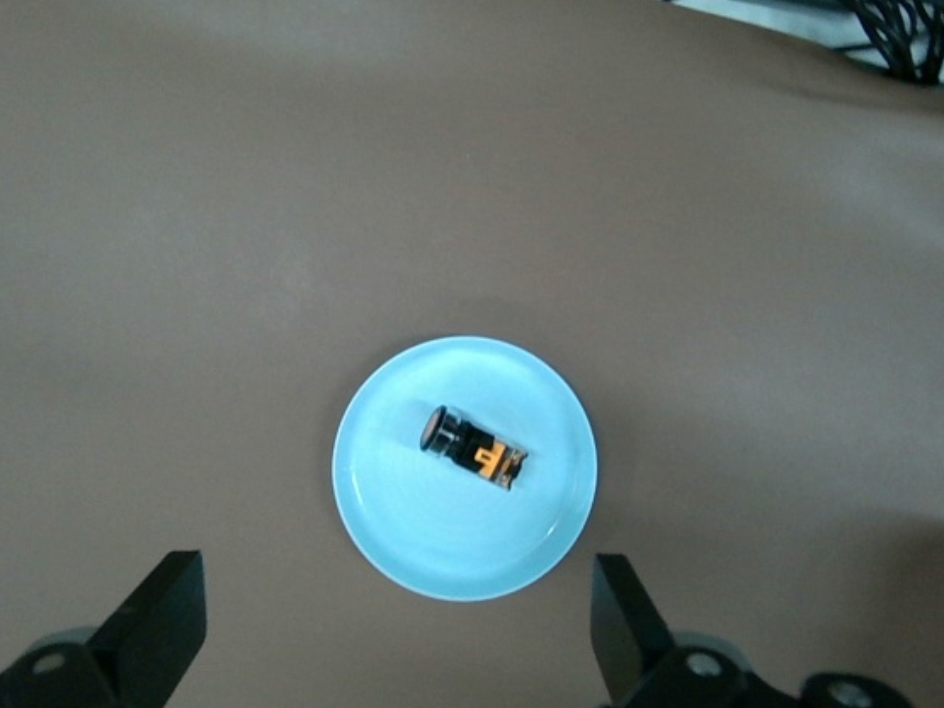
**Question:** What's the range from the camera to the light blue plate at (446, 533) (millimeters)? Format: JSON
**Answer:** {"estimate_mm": 478}

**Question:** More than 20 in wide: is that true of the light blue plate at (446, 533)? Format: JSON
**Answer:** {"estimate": false}

